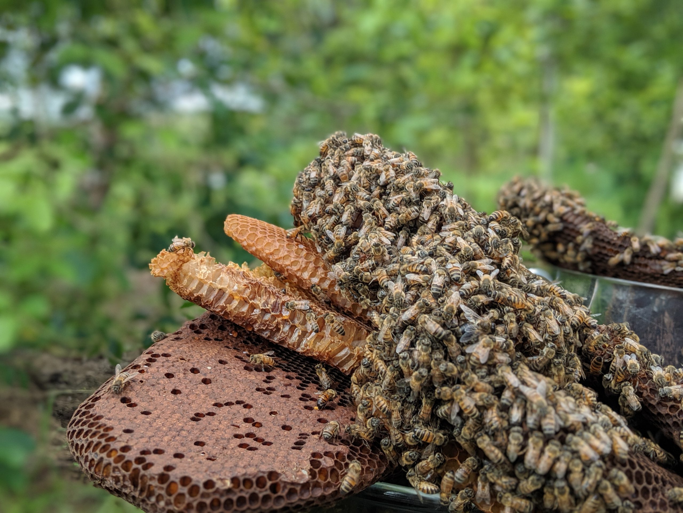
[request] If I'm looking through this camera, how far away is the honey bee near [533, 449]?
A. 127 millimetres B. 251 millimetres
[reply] B
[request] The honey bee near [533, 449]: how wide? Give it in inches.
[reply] 0.2 inches.
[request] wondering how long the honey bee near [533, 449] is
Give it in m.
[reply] 0.012 metres.
